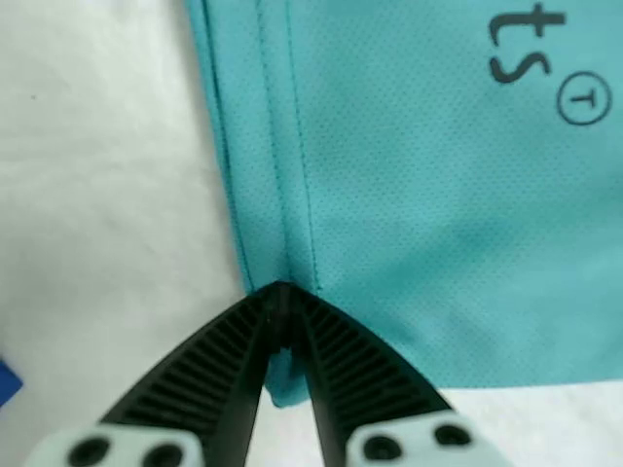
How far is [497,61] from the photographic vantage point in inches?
4.21

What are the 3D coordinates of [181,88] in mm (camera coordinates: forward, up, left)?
(108, 35, 32)

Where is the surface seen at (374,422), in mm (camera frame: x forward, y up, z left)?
(80, -35, -12)

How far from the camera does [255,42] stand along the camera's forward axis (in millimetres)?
104

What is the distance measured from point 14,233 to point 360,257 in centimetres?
9.5

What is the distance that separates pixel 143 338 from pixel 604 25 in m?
0.15

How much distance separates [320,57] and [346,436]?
3.27 inches

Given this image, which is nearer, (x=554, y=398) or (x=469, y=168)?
(x=469, y=168)

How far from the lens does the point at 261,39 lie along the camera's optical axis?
10.4cm

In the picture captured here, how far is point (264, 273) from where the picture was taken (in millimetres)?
120

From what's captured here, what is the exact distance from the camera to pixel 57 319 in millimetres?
128

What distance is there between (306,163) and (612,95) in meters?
0.08

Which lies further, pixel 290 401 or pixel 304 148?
pixel 290 401

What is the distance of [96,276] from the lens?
0.406 ft

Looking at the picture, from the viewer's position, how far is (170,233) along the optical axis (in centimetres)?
11.9

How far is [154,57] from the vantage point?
0.10 meters

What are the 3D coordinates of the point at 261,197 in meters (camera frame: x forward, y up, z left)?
(0.112, 0.009, 0.013)

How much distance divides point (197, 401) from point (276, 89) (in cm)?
7.2

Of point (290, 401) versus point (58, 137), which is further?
point (290, 401)

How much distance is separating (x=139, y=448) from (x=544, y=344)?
0.347 ft

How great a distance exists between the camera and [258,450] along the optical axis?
5.57 inches
